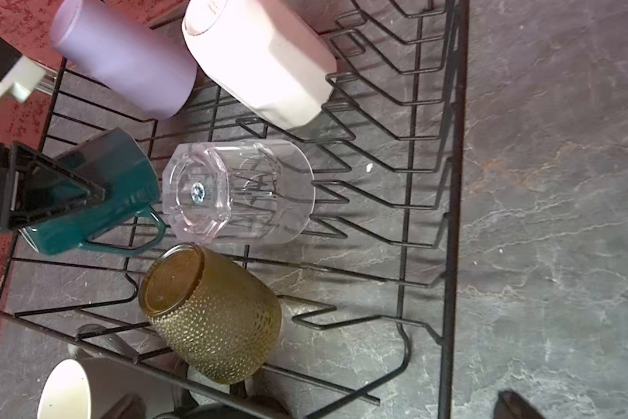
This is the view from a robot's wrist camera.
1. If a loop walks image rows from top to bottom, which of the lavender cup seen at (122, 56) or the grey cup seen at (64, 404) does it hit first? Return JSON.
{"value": "the lavender cup"}
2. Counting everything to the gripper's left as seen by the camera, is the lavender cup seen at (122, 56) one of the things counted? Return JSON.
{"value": "yes"}
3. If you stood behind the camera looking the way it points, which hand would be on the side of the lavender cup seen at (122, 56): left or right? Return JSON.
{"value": "left"}
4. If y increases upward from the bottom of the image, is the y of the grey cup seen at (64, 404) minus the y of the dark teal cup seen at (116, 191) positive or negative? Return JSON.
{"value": "negative"}
